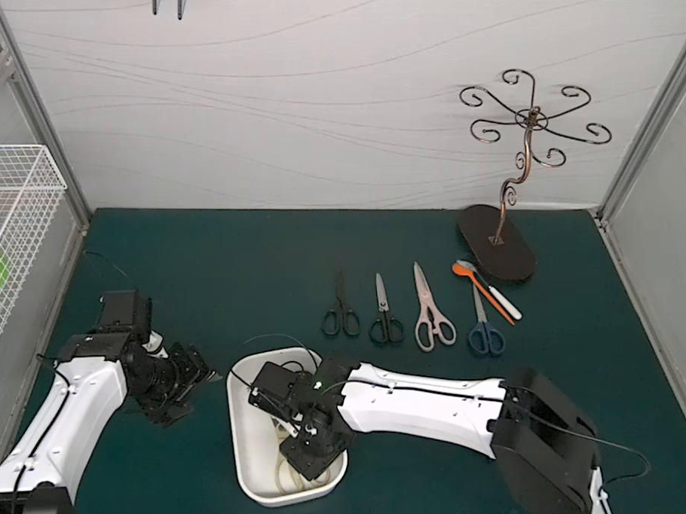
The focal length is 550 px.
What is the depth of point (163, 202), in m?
1.250
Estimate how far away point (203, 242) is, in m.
1.253
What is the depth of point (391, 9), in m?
0.912
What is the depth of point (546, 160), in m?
0.863
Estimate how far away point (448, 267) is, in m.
1.140
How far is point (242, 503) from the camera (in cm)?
80.1
